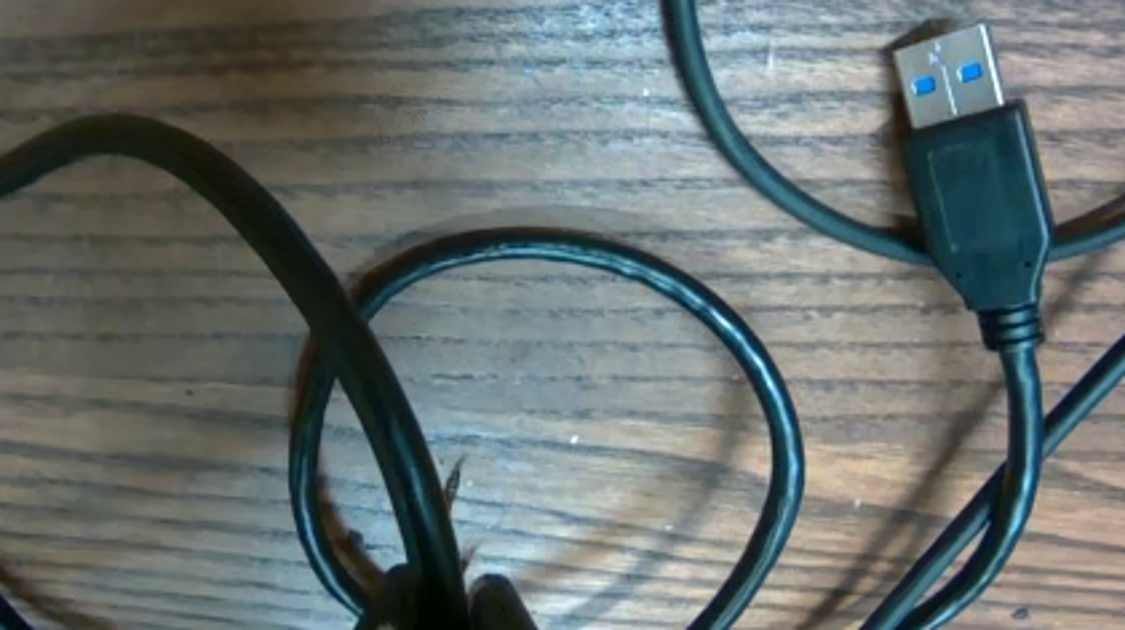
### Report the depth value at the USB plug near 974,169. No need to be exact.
About 5 inches

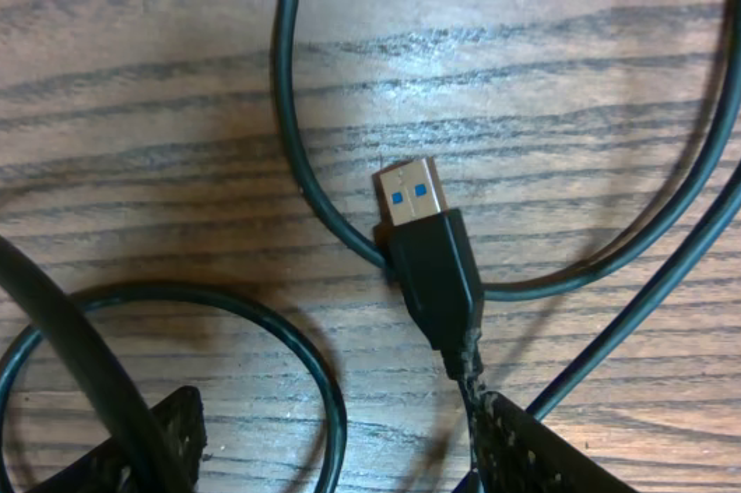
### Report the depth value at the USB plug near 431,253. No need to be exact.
About 4 inches

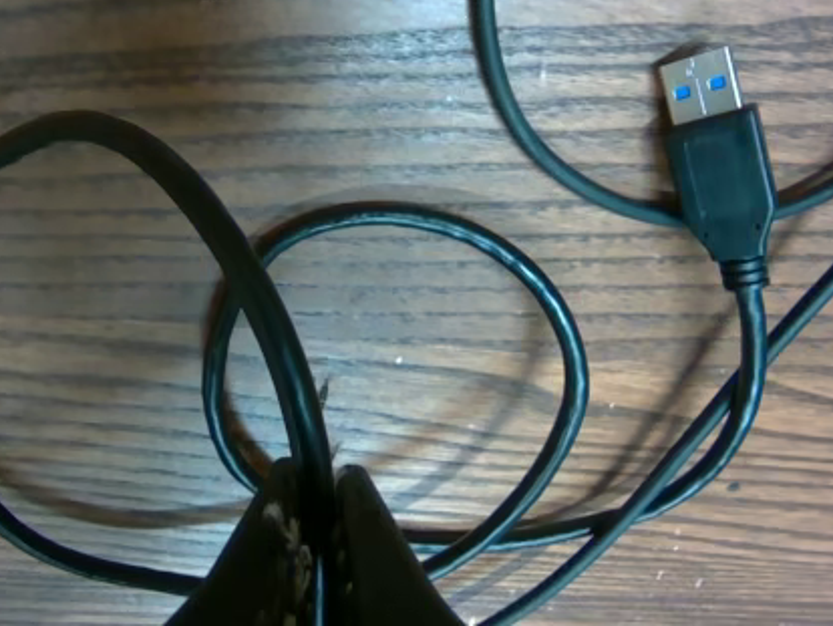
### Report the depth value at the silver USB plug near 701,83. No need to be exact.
About 5 inches

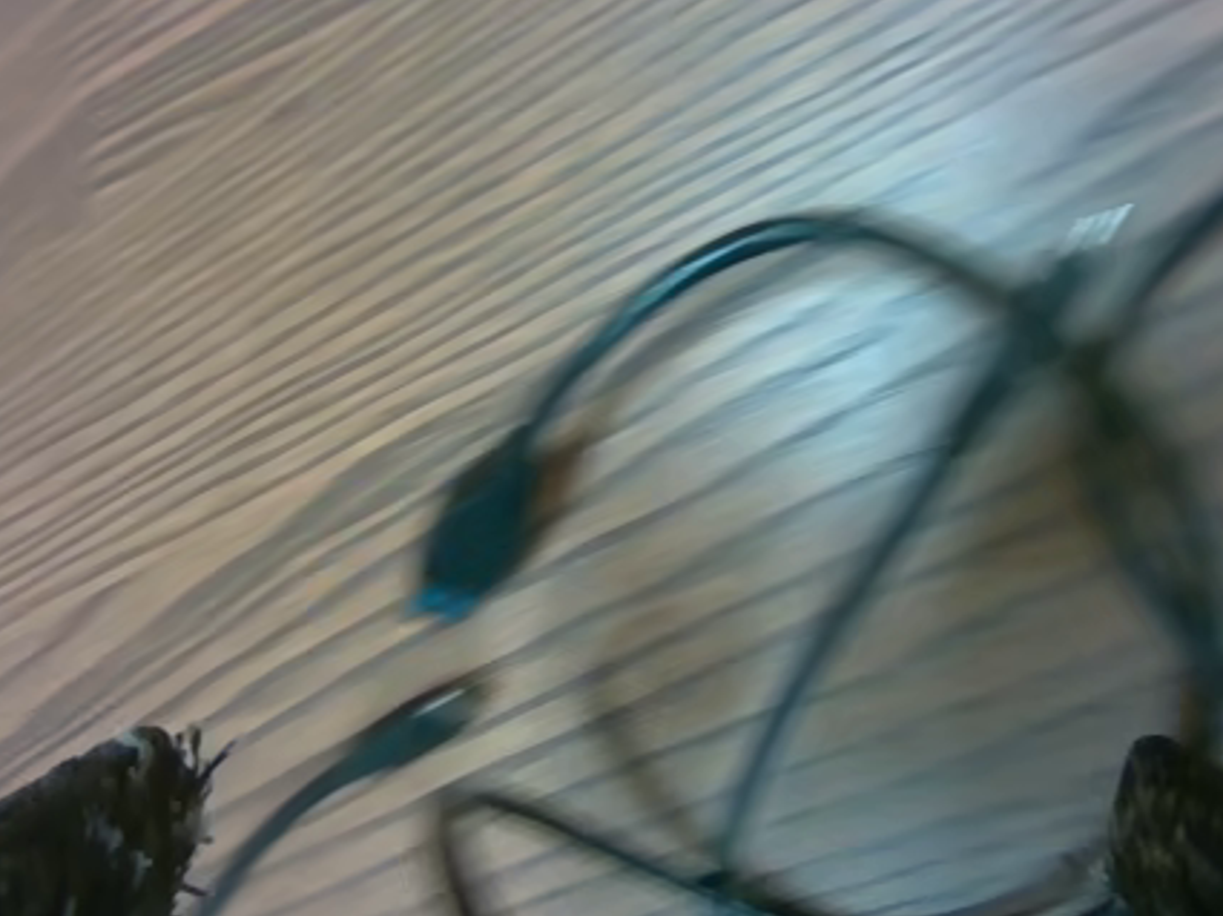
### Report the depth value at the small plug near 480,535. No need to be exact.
About 7 inches

